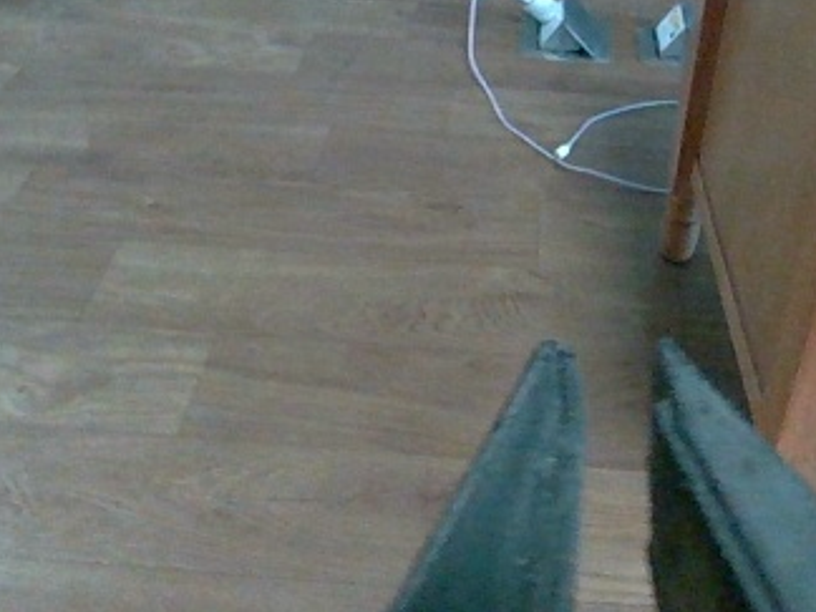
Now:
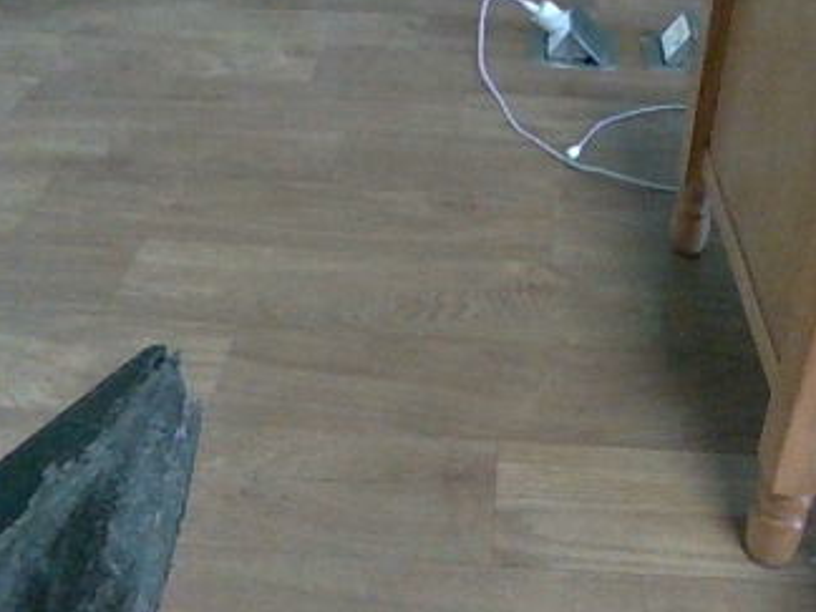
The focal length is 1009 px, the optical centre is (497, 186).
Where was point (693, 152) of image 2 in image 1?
[682, 160]
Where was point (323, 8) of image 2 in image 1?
out of view
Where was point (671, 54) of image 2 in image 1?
[665, 46]
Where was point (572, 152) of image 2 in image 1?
[562, 151]
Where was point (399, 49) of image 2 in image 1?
[387, 39]
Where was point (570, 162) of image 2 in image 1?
[559, 161]
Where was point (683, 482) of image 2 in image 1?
hidden
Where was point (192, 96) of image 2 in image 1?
[175, 88]
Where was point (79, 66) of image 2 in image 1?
[60, 55]
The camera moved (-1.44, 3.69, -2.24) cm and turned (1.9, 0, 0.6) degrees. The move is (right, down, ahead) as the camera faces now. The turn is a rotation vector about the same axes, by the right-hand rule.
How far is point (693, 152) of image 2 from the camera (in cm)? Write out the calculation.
Match in image 1: (682, 160)
Lens distortion: small
Corrected for the turn = (682, 160) rotated by (-1.9, 0, -0.6) degrees = (682, 192)
Shift in y = 192 - 152 = 40 px
Pixels from centre = 192 - 186 = 6 px
Depth = (focal length * move down - pixels from centre * move ahead) / shift = (1009 * 3.69 - 6 * (-2.24)) / 40 = (3723.21 - (-13.44)) / 40 = 3736.65 / 40 = 93.4 cm
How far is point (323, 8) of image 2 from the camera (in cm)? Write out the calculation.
Match in image 1: out of view, so can't triangulate
Depth ~ 152.3 cm
